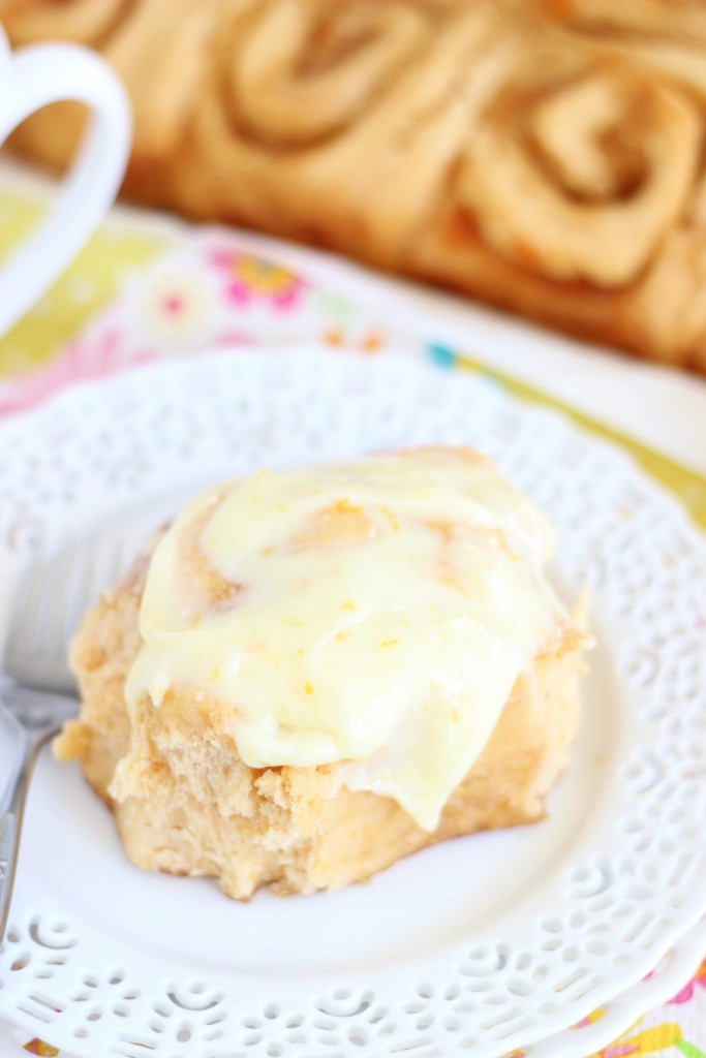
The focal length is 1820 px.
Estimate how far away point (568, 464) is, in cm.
39.1
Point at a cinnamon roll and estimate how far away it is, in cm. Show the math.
Position in the image: (330, 673)
Edges: (85, 770), (550, 588)
Span in pixels = sqrt((550 - 85)^2 + (770 - 588)^2) = 499 px
Actual span: about 8.6 cm
Distance = focal length * actual span / span in pixels = 1820 * 8.6 / 499 = 31.4 cm
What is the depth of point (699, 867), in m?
0.308
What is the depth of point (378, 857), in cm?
31.8
